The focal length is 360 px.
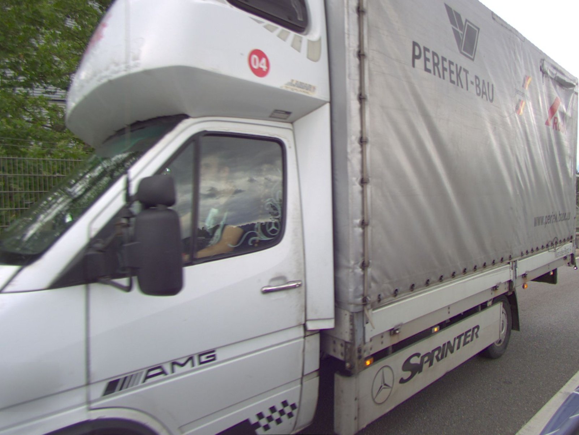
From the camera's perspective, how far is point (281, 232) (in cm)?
221

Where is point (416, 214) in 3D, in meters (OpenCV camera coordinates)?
(0.83, -0.02, 2.32)

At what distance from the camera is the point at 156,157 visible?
312cm

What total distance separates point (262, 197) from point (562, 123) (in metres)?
4.29

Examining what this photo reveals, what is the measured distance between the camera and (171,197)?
5.14ft

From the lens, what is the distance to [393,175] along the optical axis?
2.13m

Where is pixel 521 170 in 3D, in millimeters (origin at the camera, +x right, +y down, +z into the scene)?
(2247, -438, 3433)

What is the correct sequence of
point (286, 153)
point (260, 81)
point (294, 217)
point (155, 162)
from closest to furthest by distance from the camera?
point (260, 81) → point (294, 217) → point (286, 153) → point (155, 162)

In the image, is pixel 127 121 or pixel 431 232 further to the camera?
pixel 431 232

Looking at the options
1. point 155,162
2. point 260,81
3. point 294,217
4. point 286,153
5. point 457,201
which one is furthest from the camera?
point 155,162

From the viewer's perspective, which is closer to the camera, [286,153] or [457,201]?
[286,153]

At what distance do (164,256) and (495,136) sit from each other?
120 inches

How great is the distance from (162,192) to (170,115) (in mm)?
506

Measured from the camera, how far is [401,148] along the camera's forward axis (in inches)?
86.0

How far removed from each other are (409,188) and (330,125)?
59 cm

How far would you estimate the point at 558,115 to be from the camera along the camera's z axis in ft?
14.2

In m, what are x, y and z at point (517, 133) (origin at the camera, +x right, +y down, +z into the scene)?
(2.20, -0.77, 3.42)

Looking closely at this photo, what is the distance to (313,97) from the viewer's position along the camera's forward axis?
1788 millimetres

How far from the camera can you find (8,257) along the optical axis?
200 cm

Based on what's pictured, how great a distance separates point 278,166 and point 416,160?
89cm

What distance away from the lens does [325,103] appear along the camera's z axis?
1.94 meters

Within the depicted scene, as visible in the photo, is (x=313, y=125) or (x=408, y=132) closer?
(x=408, y=132)

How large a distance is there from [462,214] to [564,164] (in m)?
3.01
